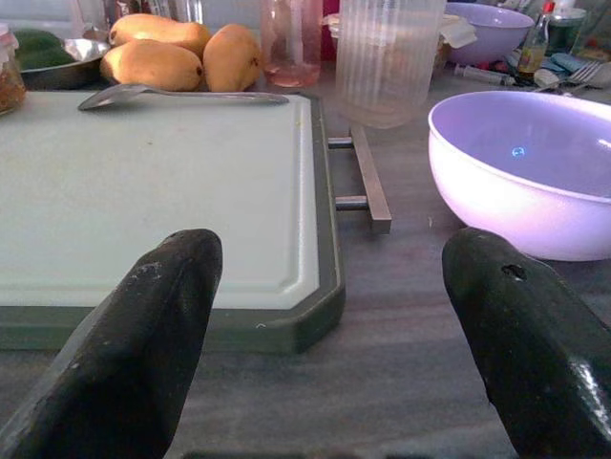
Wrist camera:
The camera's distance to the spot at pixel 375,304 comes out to 0.180 m.
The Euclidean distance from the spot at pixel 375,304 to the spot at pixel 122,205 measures 0.148 m.
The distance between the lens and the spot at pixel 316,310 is 0.157 m.
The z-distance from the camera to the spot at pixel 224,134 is 0.292 m.
